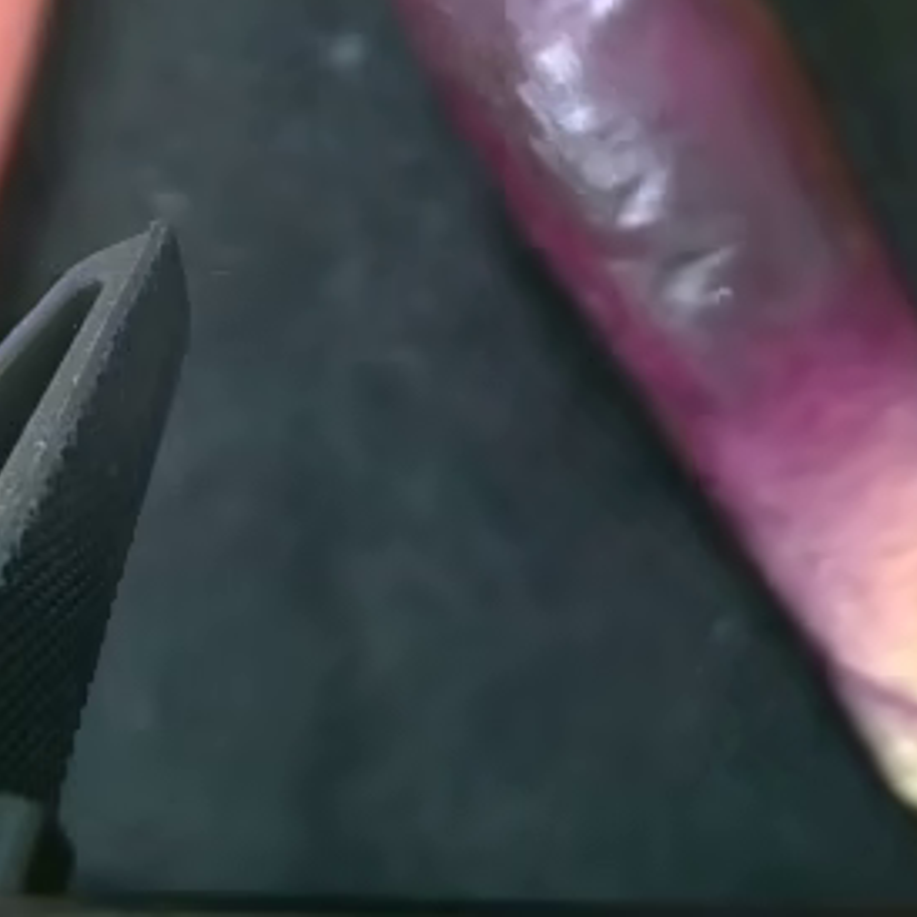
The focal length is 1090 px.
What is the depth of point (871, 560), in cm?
13.1
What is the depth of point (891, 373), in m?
0.13
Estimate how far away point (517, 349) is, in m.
0.17
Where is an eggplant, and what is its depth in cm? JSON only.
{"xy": [674, 182], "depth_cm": 12.8}
